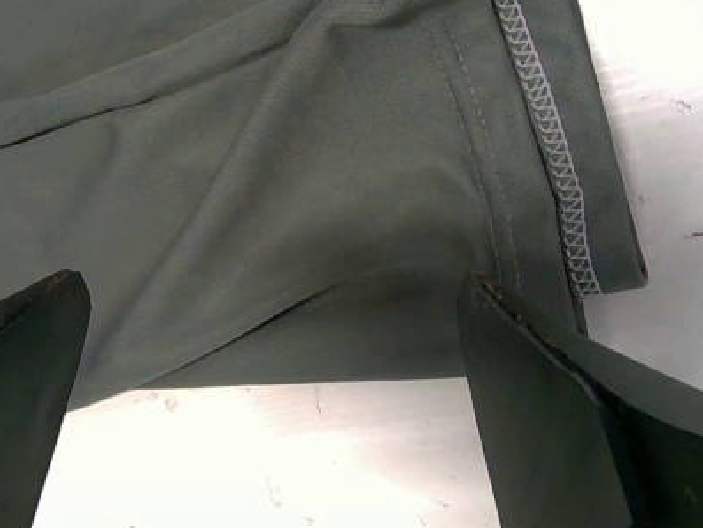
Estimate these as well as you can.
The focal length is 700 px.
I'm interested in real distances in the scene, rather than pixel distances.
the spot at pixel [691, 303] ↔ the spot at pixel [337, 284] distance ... 107 mm
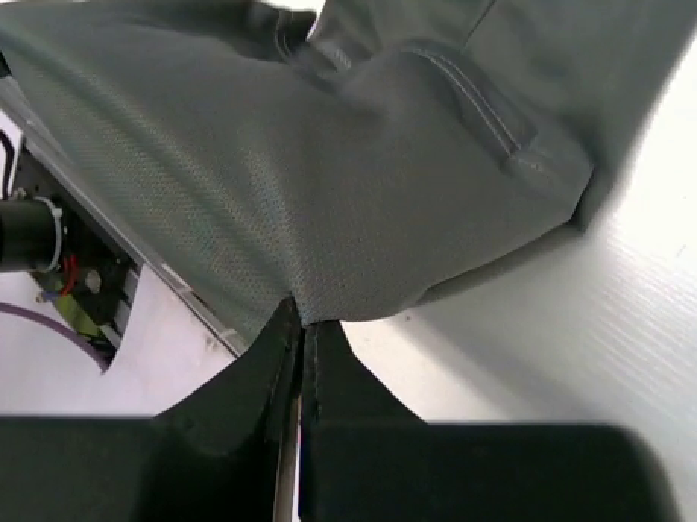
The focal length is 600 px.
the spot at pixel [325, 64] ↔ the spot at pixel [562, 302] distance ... 171 mm
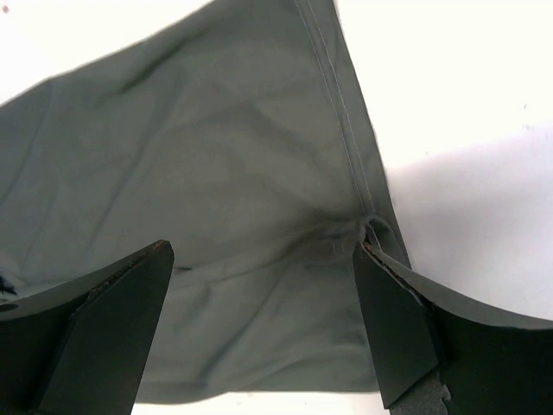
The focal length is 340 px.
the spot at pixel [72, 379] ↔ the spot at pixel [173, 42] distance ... 225 mm
